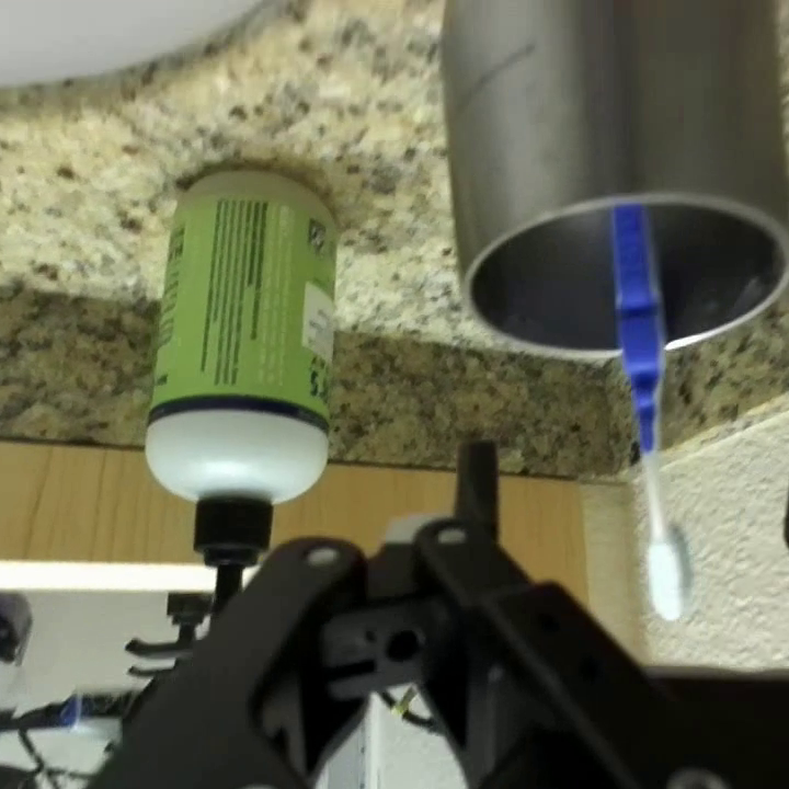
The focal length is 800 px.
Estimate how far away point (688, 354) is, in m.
0.437
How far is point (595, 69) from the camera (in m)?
0.172
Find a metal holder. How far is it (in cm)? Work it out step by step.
Pixel: (551, 132)
Endpoints: (451, 182), (787, 158)
Size in pixels = sqrt((787 - 451)^2 + (182 - 158)^2) = 337 px
Physical size ≈ 7.8 cm
Distance = focal length * physical size / size in pixels = 800 * 7.8 / 337 = 18.5 cm
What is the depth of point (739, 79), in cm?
17.6
